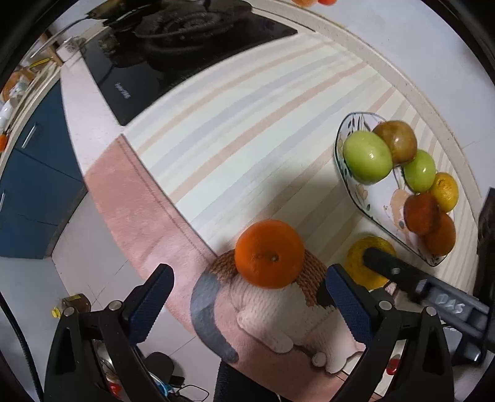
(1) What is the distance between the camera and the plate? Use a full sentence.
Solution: From where the picture was taken, the plate is about 20 cm away.
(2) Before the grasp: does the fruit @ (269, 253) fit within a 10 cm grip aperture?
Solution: Yep
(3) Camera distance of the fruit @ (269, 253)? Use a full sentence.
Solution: From the viewpoint of this photo, the fruit @ (269, 253) is 15 cm away.
